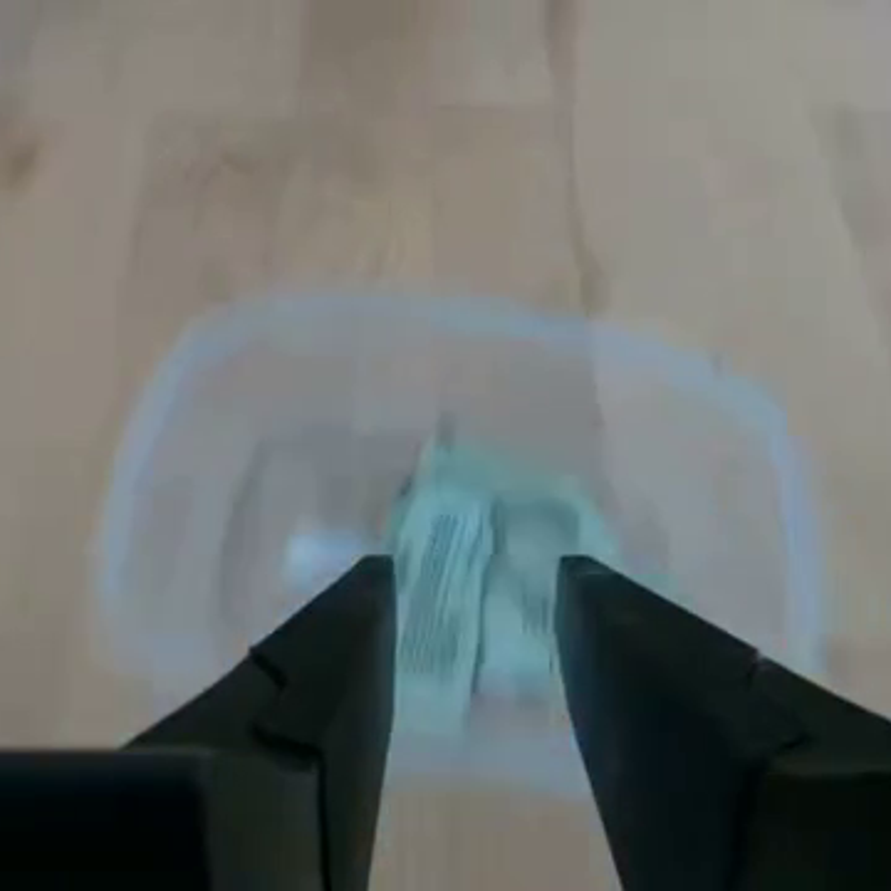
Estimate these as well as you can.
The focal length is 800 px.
how far do the fingers have to go forward to get to the container near (305, 387)
Options: 20.5 cm | 4.6 cm | 7.6 cm | 12.5 cm

12.5 cm

Does the direction the gripper faces take it within 2.3 cm of the container near (305, 387)?
Options: No | Yes

No

